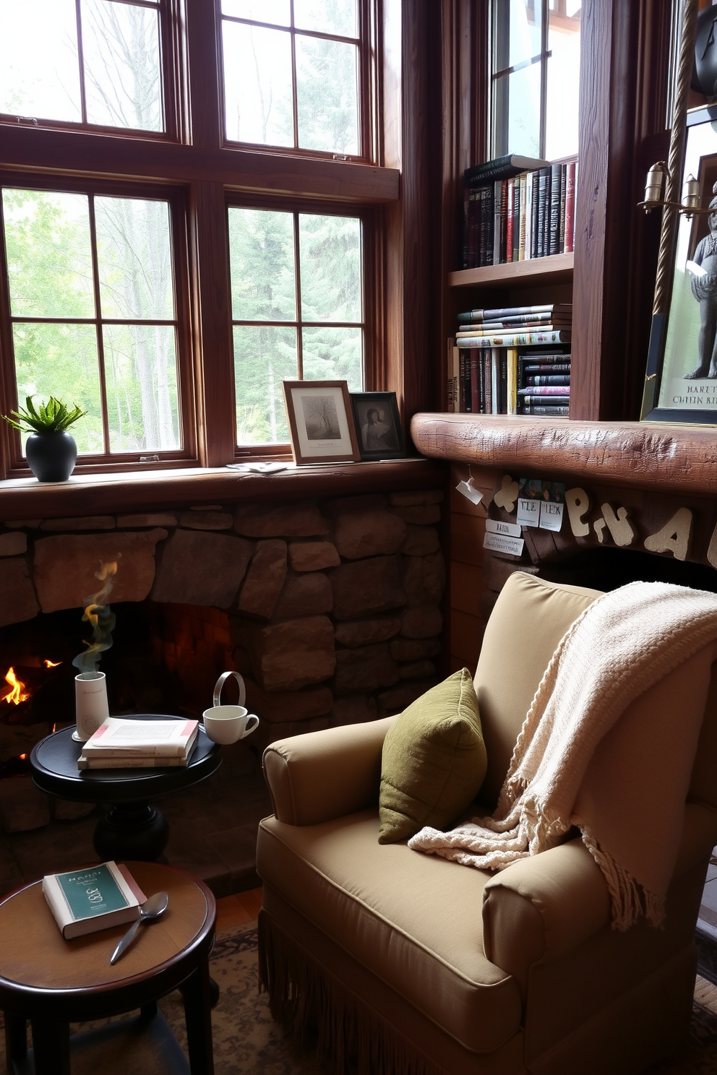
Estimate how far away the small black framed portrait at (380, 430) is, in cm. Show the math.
Edges: (372, 392), (382, 459)
Physical size across the view ≈ 24.6 cm
Size in the image = sqrt((382 - 372)^2 + (459 - 392)^2) = 68 px
Focal length ≈ 860 px
Distance = focal length * physical size / size in the image = 860 * 24.6 / 68 = 311.1 cm
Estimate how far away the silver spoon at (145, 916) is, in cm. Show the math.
Edges: (168, 899), (110, 958)
Physical size across the view ≈ 15.4 cm
Size in the image = sqrt((168 - 110)^2 + (958 - 899)^2) = 83 px
Distance = focal length * physical size / size in the image = 860 * 15.4 / 83 = 159.6 cm
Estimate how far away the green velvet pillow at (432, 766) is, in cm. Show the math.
Edges: (447, 677), (443, 829)
Physical size across the view ≈ 32.4 cm
Size in the image = sqrt((447 - 443)^2 + (829 - 677)^2) = 152 px
Distance = focal length * physical size / size in the image = 860 * 32.4 / 152 = 183.3 cm
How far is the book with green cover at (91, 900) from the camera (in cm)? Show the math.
Edges: (50, 911), (131, 889)
Physical size across the view ≈ 15.9 cm
Size in the image = sqrt((131 - 50)^2 + (911 - 889)^2) = 84 px
Distance = focal length * physical size / size in the image = 860 * 15.9 / 84 = 162.8 cm
